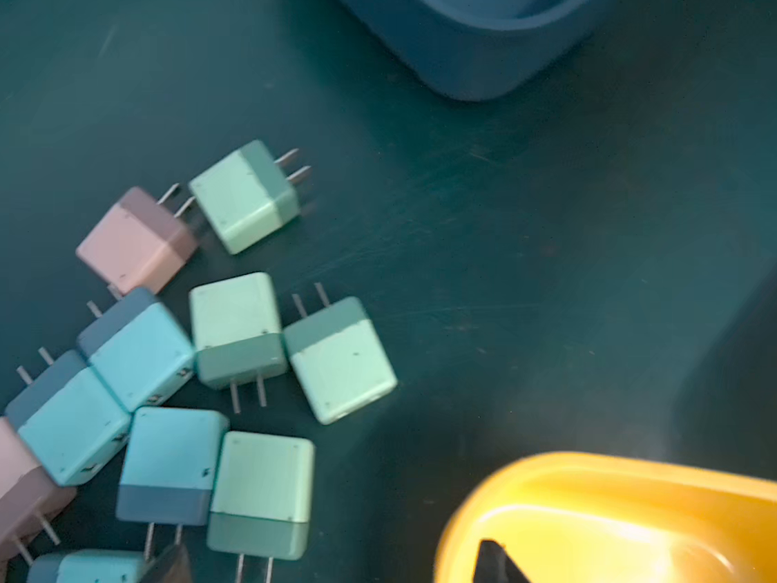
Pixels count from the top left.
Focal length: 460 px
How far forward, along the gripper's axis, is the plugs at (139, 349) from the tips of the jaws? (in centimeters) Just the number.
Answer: 11.3
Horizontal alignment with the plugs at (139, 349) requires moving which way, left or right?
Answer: left
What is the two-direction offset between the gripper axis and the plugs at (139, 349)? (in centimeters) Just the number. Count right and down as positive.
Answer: [-8.8, 3.4]
